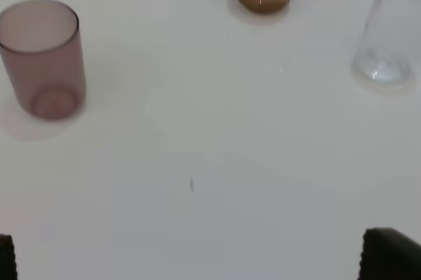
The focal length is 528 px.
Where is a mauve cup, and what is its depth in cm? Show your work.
Location: (40, 58)
Edge pixels: (3, 64), (82, 55)
Size in the image = sqrt((82 - 3)**2 + (64 - 55)**2) = 80 px
Actual size ~ 6.3 cm
Distance from the camera = focal length * actual size / size in the image = 528 * 6.3 / 80 = 41.6 cm
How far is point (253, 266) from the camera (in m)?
0.390
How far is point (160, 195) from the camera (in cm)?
43.0
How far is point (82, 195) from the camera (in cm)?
43.0
